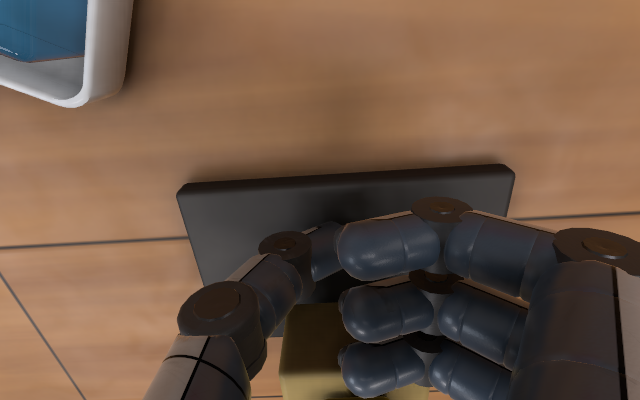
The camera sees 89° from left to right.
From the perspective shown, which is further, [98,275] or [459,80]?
[98,275]

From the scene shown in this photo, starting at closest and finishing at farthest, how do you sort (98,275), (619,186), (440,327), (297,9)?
(440,327) → (297,9) → (619,186) → (98,275)

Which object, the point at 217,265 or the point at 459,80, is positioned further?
the point at 217,265

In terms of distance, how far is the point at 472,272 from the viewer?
3.11 inches

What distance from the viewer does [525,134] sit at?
13.3 cm

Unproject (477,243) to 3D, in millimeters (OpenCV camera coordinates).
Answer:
(37, 10, 77)

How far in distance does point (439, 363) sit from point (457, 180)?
6.8 centimetres

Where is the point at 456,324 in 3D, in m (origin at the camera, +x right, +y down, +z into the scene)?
(0.037, 0.034, 0.088)

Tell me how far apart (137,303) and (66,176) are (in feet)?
0.252

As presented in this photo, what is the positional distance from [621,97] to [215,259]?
7.06 inches

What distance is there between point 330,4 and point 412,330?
0.359ft

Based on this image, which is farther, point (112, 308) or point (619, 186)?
point (112, 308)

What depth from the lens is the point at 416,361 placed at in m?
0.102

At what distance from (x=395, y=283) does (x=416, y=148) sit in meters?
0.063

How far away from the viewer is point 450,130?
13.2 cm

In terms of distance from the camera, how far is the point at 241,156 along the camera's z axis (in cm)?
13.8

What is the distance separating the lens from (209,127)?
0.133m

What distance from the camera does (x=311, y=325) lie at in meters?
0.132

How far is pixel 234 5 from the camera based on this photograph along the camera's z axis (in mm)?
113

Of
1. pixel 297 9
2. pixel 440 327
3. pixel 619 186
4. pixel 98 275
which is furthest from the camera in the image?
pixel 98 275

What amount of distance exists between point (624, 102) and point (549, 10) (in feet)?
0.164

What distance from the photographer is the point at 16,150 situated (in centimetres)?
13.8

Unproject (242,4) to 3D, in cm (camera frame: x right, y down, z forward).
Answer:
(-2.7, -6.8, 11.3)
